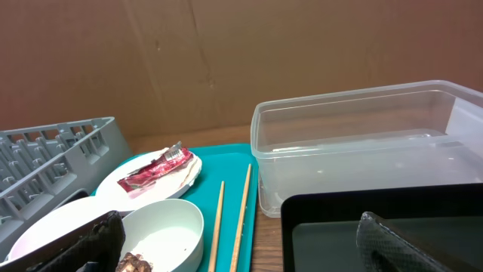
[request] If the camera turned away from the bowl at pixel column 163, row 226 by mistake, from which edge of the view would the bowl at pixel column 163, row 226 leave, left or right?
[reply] left
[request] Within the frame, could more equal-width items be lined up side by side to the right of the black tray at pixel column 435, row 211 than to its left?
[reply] no
